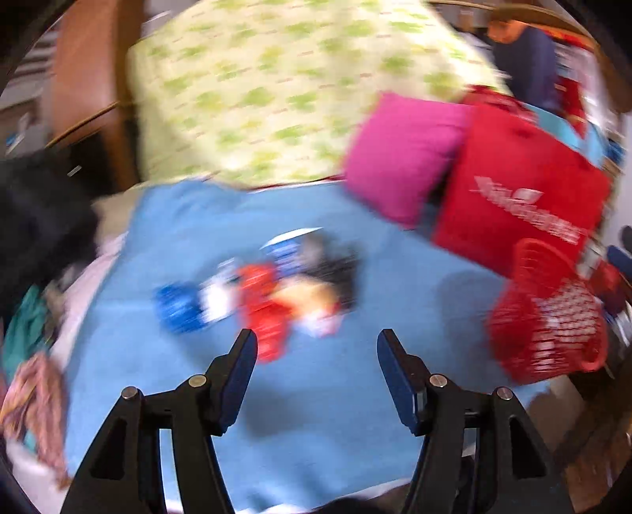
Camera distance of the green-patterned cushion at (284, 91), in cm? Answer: Looks like 79.1 centimeters.
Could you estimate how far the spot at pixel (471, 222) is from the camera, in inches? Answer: Somewhere near 15.3 inches.
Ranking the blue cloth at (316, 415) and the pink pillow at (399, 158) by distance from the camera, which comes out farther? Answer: I think the pink pillow.
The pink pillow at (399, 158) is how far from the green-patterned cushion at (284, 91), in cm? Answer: Roughly 64.1 centimeters in a straight line.
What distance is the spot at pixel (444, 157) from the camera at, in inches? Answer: Estimated at 17.7 inches.
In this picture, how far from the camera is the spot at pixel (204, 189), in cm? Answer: Approximately 64.2 centimeters.
